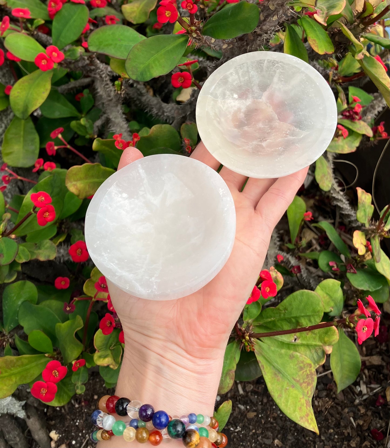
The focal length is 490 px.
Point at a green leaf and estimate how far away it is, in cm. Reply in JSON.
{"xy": [289, 382], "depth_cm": 33.4}
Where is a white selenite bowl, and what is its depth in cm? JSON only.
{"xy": [162, 226], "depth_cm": 32.9}
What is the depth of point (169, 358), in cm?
32.1
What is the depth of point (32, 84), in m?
0.374
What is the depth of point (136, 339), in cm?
32.8
